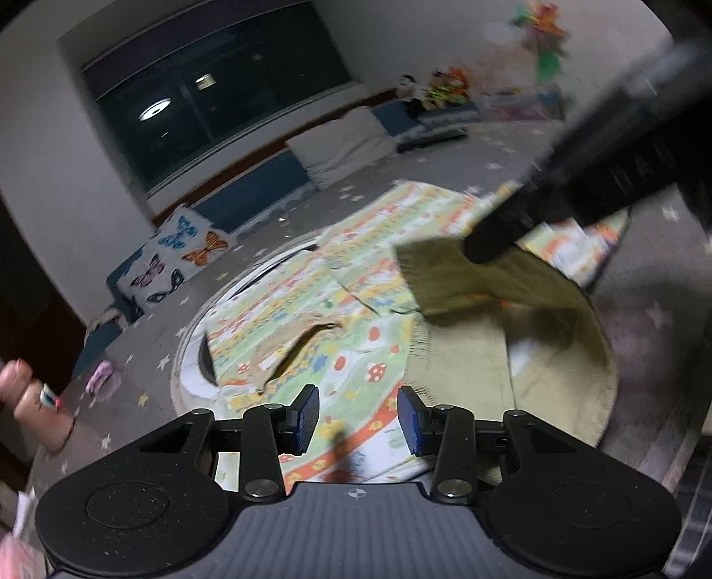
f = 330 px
Which object, the spot at <350, 352> or the spot at <427, 76>, has more distance to the camera?
=> The spot at <427, 76>.
The spot at <266, 111> or the spot at <443, 374>: which one is nearer the camera?
=> The spot at <443, 374>.
From the camera's point of view, is the spot at <419, 169> or the spot at <374, 120> farther away?
=> The spot at <374, 120>.
Work out how far the spot at <266, 295> is from the camera's viewpoint.
=> Around 15 inches.
How long would a straight line from the spot at <374, 120> to the spot at <419, 169> be?
=> Around 65 inches.
how far the spot at <427, 76> from the spot at <266, 295>
=> Around 89 inches.
